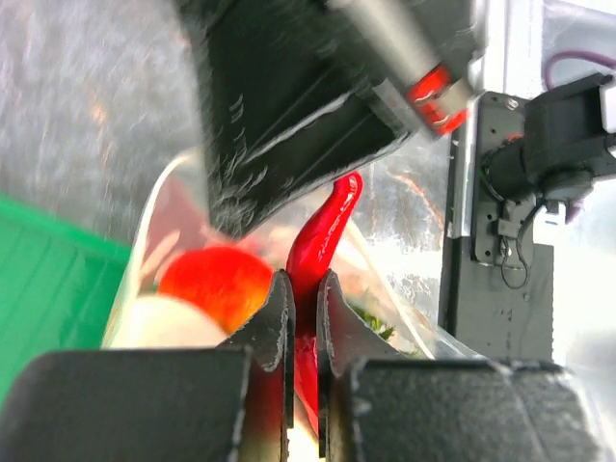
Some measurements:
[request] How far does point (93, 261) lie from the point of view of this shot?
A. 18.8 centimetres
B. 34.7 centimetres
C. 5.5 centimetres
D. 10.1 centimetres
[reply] B. 34.7 centimetres
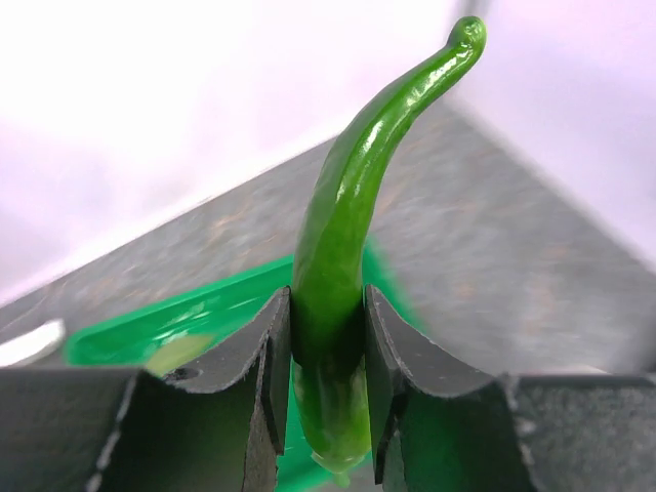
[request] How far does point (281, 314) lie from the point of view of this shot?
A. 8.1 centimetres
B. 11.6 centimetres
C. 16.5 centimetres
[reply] B. 11.6 centimetres
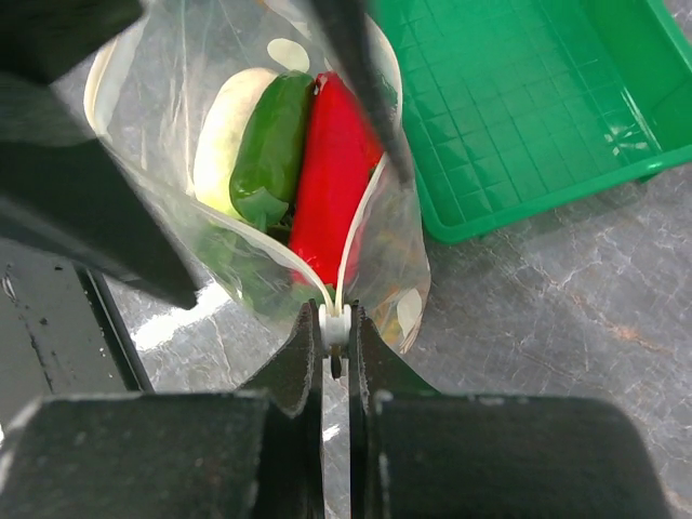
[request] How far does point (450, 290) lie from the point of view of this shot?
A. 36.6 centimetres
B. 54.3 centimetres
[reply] A. 36.6 centimetres
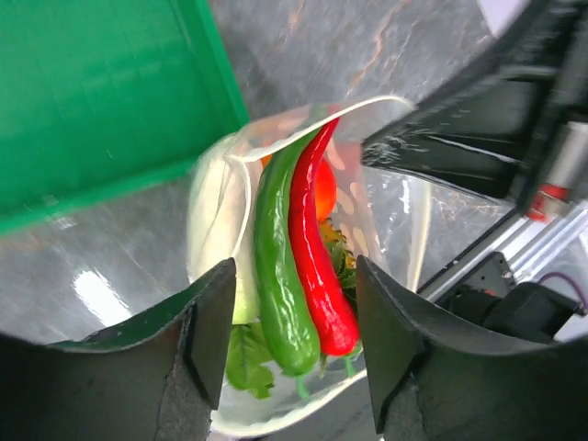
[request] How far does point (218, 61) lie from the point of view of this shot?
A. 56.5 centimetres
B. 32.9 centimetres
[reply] B. 32.9 centimetres
